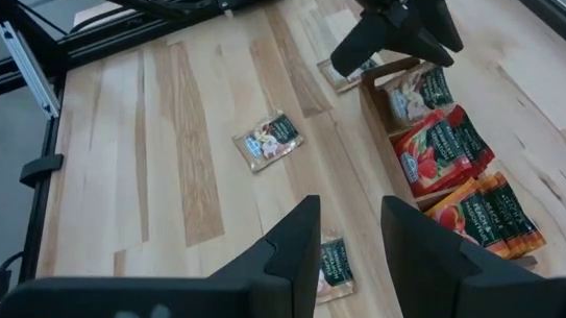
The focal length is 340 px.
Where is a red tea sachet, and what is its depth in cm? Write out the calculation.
Location: (429, 152)
Edges: (403, 167), (456, 139)
Apparent span = √((456 - 403)² + (167 - 139)²) = 60 px
Actual span ≈ 6.0 cm
Depth = focal length · actual span / apparent span = 340 · 6.0 / 60 = 34.0 cm
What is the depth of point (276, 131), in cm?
43.9
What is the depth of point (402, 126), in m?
0.373
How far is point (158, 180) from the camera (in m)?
0.436
